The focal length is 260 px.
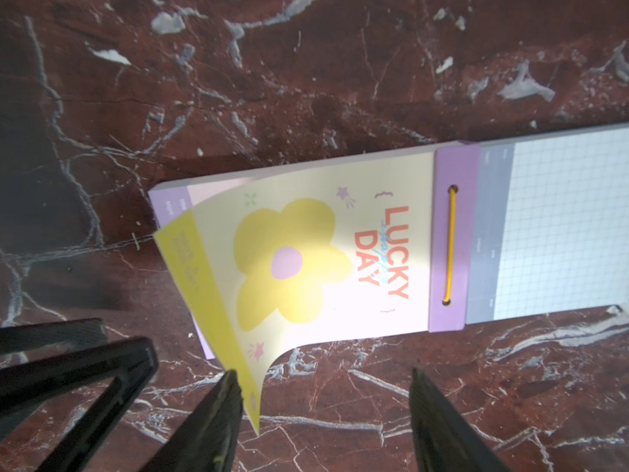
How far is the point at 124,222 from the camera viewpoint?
0.140 meters

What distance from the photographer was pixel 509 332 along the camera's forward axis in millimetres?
168

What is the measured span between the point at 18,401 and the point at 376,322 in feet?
0.448

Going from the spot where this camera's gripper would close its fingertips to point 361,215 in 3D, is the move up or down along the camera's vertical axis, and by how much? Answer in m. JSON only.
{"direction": "up", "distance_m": 0.058}

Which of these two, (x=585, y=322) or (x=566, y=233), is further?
(x=585, y=322)

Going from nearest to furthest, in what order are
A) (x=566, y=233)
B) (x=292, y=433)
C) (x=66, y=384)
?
1. (x=66, y=384)
2. (x=566, y=233)
3. (x=292, y=433)

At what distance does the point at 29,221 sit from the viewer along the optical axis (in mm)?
139

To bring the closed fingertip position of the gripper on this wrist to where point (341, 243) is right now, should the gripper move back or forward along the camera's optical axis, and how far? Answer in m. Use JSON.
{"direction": "forward", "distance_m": 0.035}

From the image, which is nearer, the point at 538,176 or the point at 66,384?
the point at 66,384

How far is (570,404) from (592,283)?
11.1 centimetres

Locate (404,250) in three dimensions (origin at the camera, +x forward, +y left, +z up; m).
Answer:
(0.131, -0.045, -0.007)

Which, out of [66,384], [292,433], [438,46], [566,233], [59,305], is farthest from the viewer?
[292,433]

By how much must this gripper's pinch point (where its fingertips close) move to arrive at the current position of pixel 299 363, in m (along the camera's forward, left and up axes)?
(0.079, 0.014, -0.028)

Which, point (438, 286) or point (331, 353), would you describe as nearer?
point (438, 286)

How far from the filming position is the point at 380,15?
0.353 feet

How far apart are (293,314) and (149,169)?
0.097 meters

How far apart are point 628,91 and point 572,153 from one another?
4.0 cm

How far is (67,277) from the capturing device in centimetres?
15.1

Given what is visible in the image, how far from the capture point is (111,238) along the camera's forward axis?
143 millimetres

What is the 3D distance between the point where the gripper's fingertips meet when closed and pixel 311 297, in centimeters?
4.9

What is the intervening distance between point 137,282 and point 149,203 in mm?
46

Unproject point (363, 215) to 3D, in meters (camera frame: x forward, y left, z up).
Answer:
(0.125, -0.023, 0.009)

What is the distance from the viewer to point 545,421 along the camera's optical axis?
198 millimetres

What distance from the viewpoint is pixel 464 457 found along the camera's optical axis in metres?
0.060

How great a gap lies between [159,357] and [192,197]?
0.363ft

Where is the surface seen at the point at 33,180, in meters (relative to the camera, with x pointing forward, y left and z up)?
(0.132, 0.135, 0.025)

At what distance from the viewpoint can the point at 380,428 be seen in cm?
19.8
